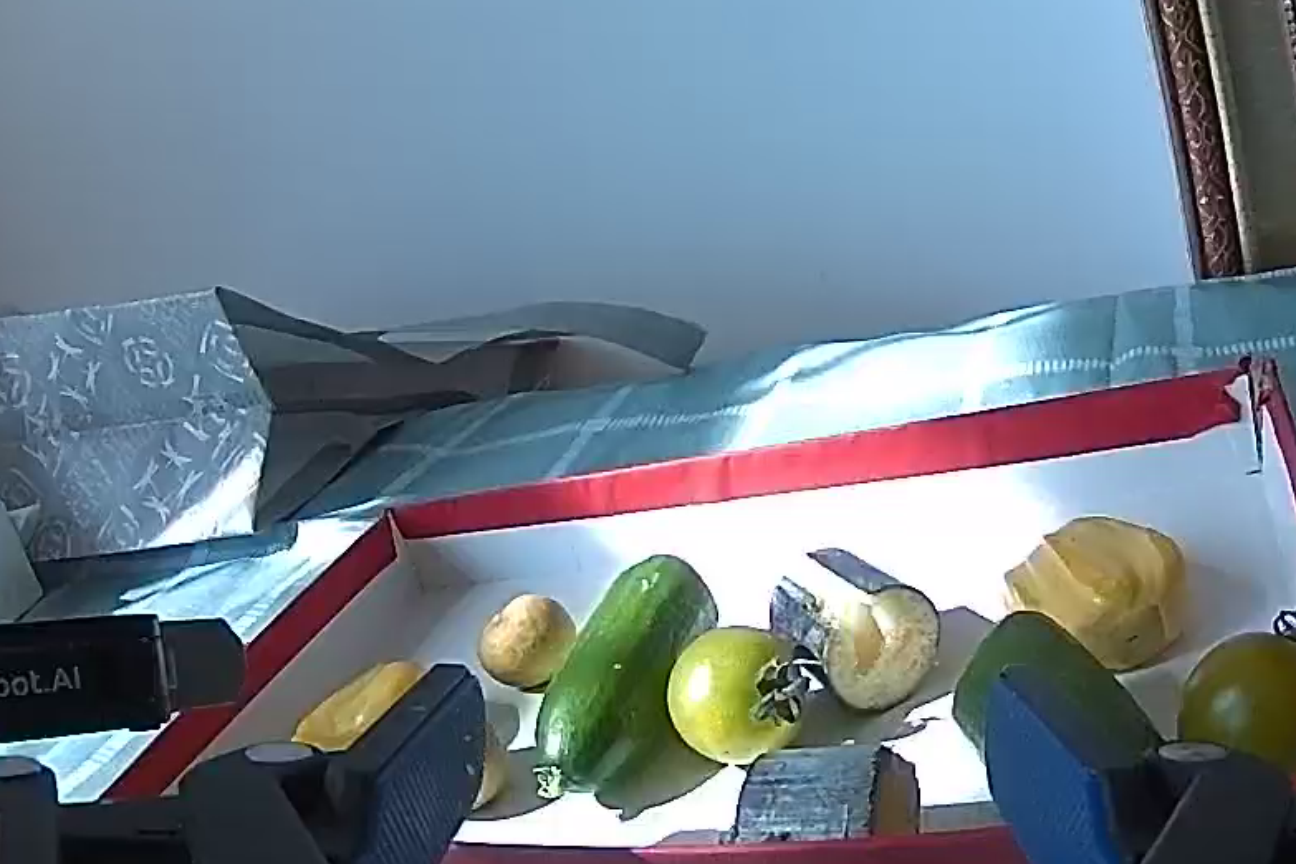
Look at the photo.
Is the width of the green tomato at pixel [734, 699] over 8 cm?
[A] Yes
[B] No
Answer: B
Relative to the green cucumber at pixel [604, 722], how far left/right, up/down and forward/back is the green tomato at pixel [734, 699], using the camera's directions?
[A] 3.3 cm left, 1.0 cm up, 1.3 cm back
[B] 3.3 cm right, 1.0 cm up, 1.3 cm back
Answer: B
